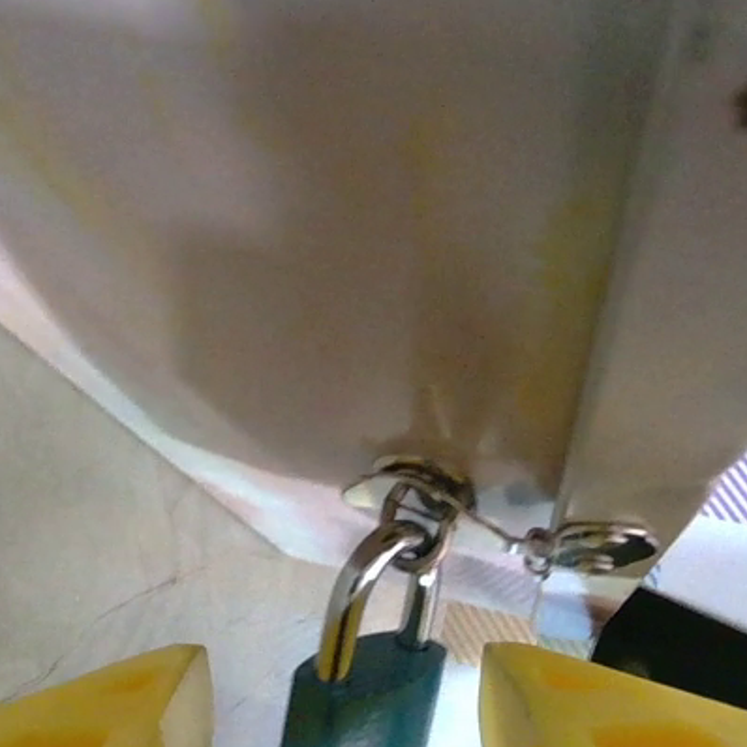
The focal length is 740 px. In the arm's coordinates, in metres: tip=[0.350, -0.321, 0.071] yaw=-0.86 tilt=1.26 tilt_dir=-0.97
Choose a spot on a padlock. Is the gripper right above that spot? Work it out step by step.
Padlock: pixel (359, 729)
Where the gripper would land: (344, 681)
Gap right in the picture ~ -0.006 m (measured parallel to the ground, though from here the point appears right of the landing spot)
Gap up in the picture ~ -0.002 m
Picture right, in the arm's axes = (cos(yaw), sin(yaw)) = (cos(-0.86), sin(-0.86)) = (0.652, -0.758)
Picture up, in the arm's axes = (-sin(yaw), cos(yaw)) = (0.758, 0.652)
Move = gap right * picture right + gap up * picture up = -0.006 * (0.652, -0.758) + (-0.002) * (0.758, 0.652) = (-0.005, 0.003) m
New position = tip + move = (0.350, -0.321) + (-0.005, 0.003) = (0.345, -0.318) m
Length of the move = sqrt((-0.005)**2 + 0.003**2) = 0.006 m
Lined up (within 0.02 m)? 0.006 < 0.02, so yes
